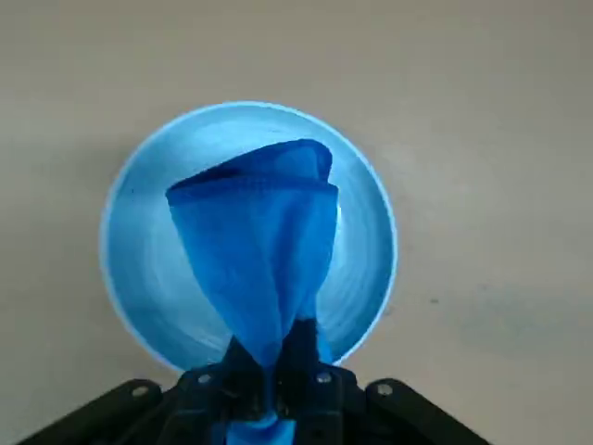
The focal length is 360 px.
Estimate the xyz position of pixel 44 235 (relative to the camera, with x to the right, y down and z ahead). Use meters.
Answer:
(-0.187, 0.006, 0.261)

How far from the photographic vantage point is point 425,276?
267 millimetres

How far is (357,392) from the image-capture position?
0.327 feet

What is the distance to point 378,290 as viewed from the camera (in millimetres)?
248

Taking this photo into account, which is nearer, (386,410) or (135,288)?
(386,410)

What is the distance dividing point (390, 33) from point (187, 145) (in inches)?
6.27

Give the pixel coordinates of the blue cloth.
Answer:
[263,250]

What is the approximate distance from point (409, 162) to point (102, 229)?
8.49 inches

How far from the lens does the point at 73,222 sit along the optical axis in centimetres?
26.0

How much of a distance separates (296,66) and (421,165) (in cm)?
11.2

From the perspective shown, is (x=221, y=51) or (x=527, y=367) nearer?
(x=221, y=51)

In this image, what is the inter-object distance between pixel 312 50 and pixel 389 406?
0.755ft

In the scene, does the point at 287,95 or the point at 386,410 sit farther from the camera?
the point at 287,95

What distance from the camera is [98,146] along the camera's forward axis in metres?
0.254

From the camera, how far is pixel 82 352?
0.892 feet

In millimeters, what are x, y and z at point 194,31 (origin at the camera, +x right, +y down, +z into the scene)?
(-72, -134, 245)

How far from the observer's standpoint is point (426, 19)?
0.804ft

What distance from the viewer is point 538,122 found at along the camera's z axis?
25.4 centimetres

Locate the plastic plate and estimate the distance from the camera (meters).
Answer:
(139, 250), 0.254 meters
